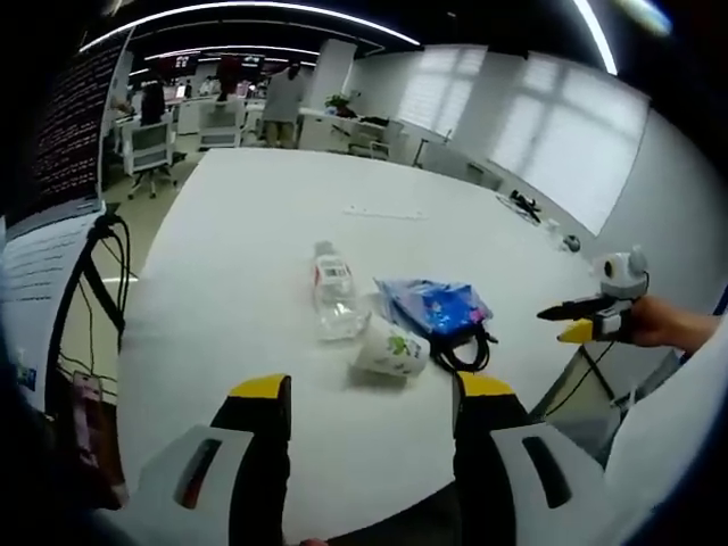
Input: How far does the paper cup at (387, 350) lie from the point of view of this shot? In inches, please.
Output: It's 10.3 inches away.
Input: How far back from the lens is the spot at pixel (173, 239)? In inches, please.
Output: Roughly 14.1 inches.
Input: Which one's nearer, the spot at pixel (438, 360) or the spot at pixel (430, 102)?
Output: The spot at pixel (438, 360) is the nearer one.
